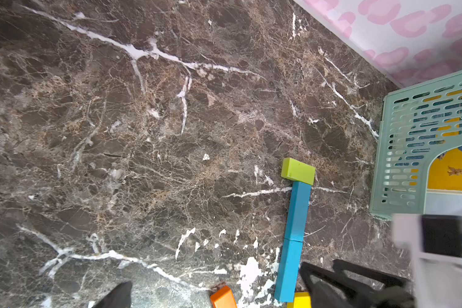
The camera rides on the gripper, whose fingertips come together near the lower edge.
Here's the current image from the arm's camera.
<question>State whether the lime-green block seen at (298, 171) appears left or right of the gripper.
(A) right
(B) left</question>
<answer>A</answer>
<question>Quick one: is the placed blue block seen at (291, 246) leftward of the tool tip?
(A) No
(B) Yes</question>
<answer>A</answer>
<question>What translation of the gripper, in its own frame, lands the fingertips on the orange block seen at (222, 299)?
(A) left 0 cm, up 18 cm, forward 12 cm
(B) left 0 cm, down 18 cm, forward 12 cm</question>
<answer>B</answer>
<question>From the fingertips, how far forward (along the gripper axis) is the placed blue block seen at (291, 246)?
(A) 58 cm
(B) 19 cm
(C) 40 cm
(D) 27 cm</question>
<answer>B</answer>
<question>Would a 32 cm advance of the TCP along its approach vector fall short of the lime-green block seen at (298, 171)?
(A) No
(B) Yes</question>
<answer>A</answer>
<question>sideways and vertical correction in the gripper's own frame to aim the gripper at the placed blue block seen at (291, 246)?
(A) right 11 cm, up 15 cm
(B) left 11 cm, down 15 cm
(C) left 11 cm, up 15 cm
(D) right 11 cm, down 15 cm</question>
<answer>D</answer>
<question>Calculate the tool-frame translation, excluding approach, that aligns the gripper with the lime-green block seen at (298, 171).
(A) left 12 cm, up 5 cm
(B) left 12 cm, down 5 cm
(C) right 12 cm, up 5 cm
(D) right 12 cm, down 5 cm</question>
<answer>D</answer>
